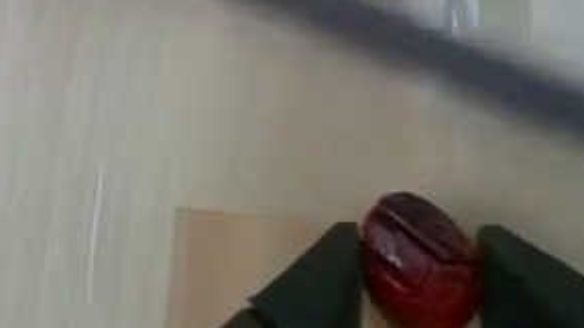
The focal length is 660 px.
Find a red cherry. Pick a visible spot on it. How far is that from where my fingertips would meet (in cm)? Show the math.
Where the fingertips would meet: at (420, 255), depth ≈ 11.0 cm
Red cherry: at (420, 253), depth ≈ 9.3 cm
Ahead = object depth − fingertip depth = 9.3 − 11.0 = -1.7 cm
Right of the fingertips ≈ -0.2 cm
Down from the fingertips ≈ -0.3 cm
Total distance = √(ahead² + right² + down²) = √((-1.7)² + (-0.2)² + (-0.3)²) = 1.7 cm
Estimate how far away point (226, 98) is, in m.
0.109
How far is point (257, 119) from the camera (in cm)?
10.9
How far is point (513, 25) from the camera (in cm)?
11.0
